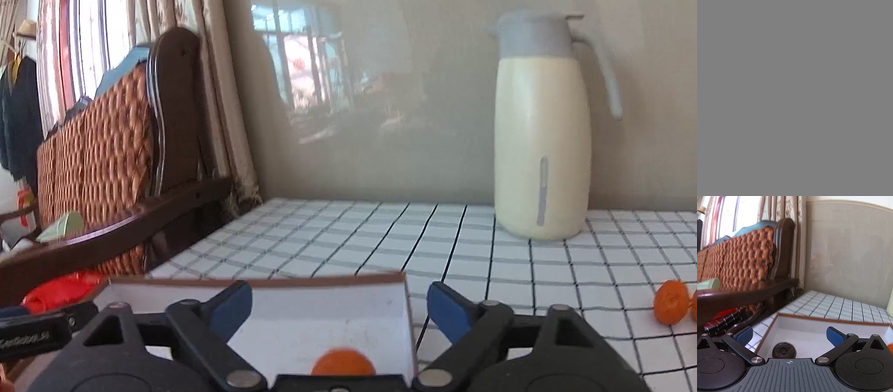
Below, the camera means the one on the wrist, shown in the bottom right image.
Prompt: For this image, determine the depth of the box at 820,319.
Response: around 257 millimetres

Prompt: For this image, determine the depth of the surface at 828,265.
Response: around 577 millimetres

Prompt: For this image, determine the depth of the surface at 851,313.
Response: around 391 millimetres

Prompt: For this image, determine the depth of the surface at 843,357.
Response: around 58 millimetres

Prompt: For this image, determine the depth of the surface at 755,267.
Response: around 523 millimetres

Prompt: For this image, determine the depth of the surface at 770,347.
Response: around 201 millimetres

